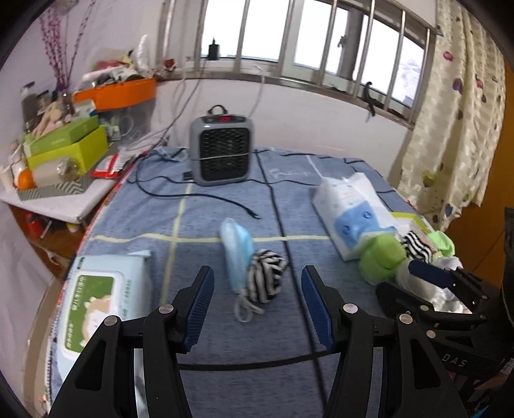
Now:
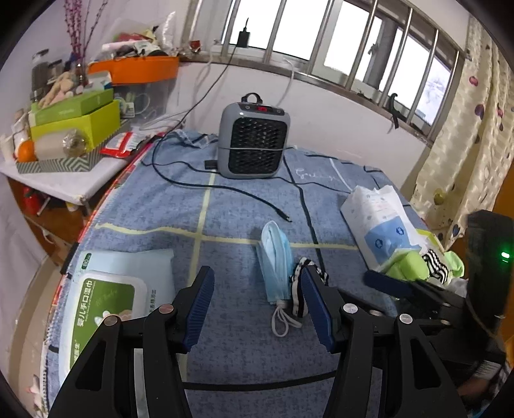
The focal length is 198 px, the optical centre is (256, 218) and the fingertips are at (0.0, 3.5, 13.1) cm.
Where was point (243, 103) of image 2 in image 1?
[207, 116]
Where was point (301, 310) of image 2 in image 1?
[259, 295]
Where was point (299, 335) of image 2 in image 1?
[264, 321]
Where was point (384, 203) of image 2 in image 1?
[351, 190]
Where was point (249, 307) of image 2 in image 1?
[216, 297]
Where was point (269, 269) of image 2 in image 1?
[231, 262]
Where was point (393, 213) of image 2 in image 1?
[360, 198]
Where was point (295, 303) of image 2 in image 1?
[251, 290]
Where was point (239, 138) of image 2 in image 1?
[206, 149]
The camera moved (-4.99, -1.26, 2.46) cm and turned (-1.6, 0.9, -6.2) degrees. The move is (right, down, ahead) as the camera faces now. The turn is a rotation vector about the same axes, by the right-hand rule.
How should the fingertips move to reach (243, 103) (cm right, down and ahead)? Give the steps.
Same point in image 1: (207, 116)
Lens distortion: too large to triangulate
Estimated depth ~ 26.6 cm
Right of the camera ~ -1.9 cm
Down from the camera ~ -17.6 cm
Offset = (right, down, depth) - fingertips = (-1.9, -17.6, 26.6) - (0.0, 3.5, 13.1) = (-1.9, -21.1, 13.5) cm
Between the fingers? no
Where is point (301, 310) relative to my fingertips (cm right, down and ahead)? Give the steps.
Same point in image 1: (259, 295)
Lens distortion: too large to triangulate
Estimated depth ~ 16.5 cm
Right of the camera ~ 4.1 cm
Down from the camera ~ 8.4 cm
Offset = (right, down, depth) - fingertips = (4.1, 8.4, 16.5) - (0.0, 3.5, 13.1) = (4.1, 4.9, 3.4) cm
Between the fingers? no
